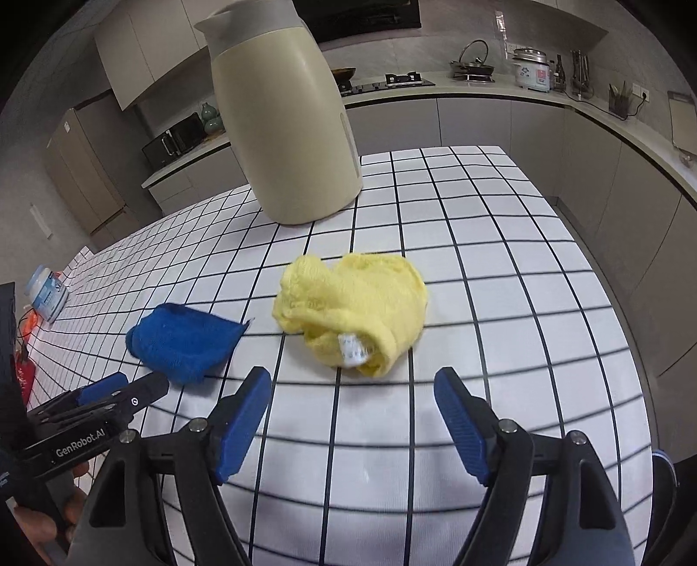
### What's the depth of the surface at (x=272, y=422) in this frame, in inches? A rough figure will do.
6 in

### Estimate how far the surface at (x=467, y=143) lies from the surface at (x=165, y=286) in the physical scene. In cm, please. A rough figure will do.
155 cm

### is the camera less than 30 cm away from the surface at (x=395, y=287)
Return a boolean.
True

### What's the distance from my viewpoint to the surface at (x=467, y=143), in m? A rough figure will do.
1.21 m

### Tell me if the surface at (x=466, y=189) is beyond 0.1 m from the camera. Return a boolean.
True

